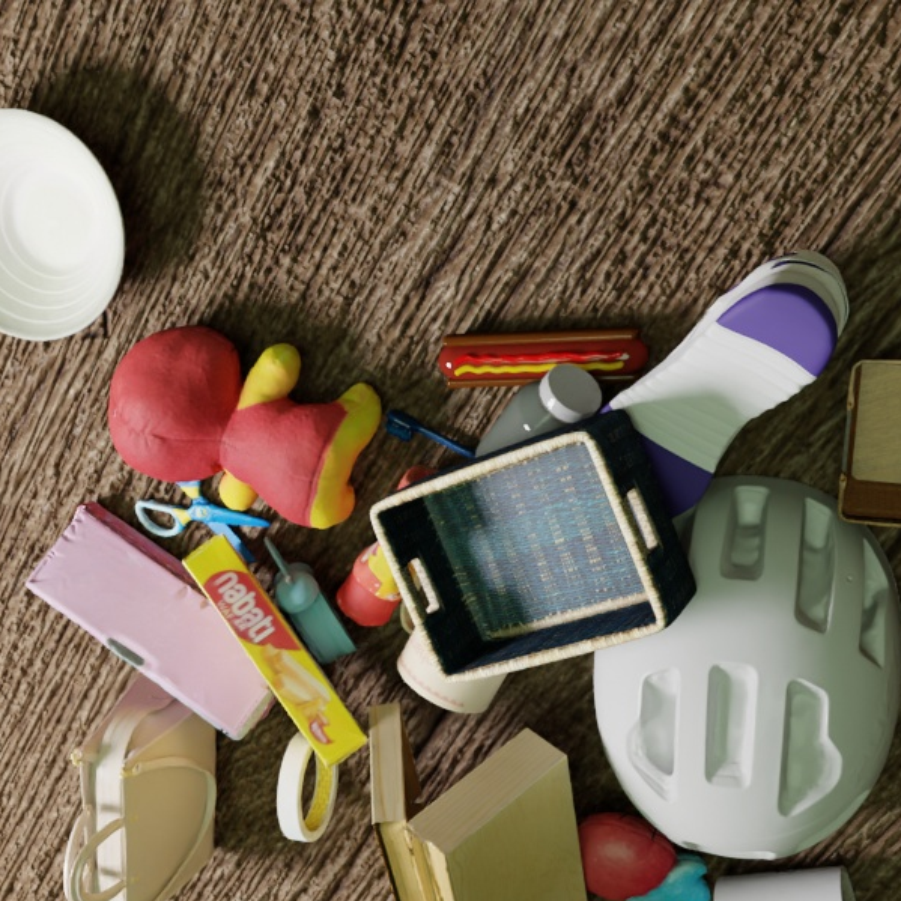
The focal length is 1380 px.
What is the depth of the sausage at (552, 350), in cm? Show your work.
Opposite edges: (436, 362), (647, 354)
Physical size ~ 15.5 cm
Size in pixels = sqrt((647 - 436)**2 + (362 - 354)**2) = 211 px
Distance = focal length * physical size / size in pixels = 1380 * 15.5 / 211 = 101.4 cm
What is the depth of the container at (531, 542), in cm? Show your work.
Opposite edges: (406, 606), (669, 507)
Physical size ~ 19.4 cm
Size in pixels = sqrt((669 - 406)**2 + (606 - 507)**2) = 281 px
Distance = focal length * physical size / size in pixels = 1380 * 19.4 / 281 = 95.3 cm
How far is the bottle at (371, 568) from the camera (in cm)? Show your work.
Opposite edges: (435, 469), (351, 621)
Physical size ~ 13.6 cm
Size in pixels = sqrt((435 - 351)**2 + (621 - 469)**2) = 174 px
Distance = focal length * physical size / size in pixels = 1380 * 13.6 / 174 = 107.9 cm
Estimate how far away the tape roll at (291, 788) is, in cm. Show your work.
Opposite edges: (305, 737), (290, 840)
Physical size ~ 8.9 cm
Size in pixels = sqrt((305 - 290)**2 + (840 - 737)**2) = 104 px
Distance = focal length * physical size / size in pixels = 1380 * 8.9 / 104 = 118.1 cm
